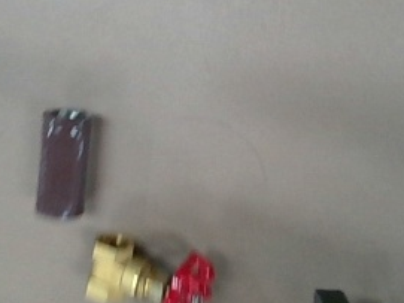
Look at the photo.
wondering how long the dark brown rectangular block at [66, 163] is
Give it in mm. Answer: about 64 mm
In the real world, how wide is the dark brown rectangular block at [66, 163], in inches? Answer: about 1.1 in
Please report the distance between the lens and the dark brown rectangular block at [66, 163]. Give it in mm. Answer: about 339 mm
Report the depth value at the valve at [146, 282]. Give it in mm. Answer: about 339 mm
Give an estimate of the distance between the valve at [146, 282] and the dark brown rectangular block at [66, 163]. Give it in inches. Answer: about 3.3 in
